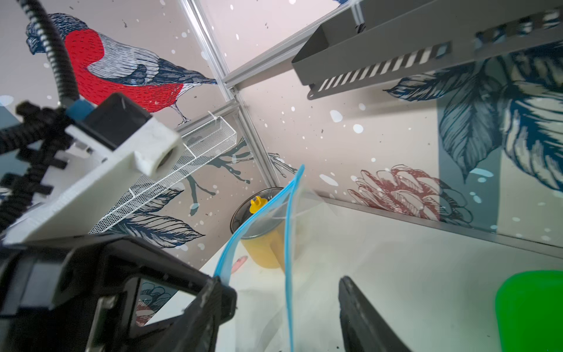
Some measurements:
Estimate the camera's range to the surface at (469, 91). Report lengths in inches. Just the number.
12.3
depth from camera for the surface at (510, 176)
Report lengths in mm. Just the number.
331
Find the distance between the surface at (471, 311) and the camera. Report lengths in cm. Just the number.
29.3
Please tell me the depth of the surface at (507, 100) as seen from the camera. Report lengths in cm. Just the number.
29.1
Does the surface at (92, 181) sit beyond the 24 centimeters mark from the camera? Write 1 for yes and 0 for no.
0
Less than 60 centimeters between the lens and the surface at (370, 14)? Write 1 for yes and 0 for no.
1
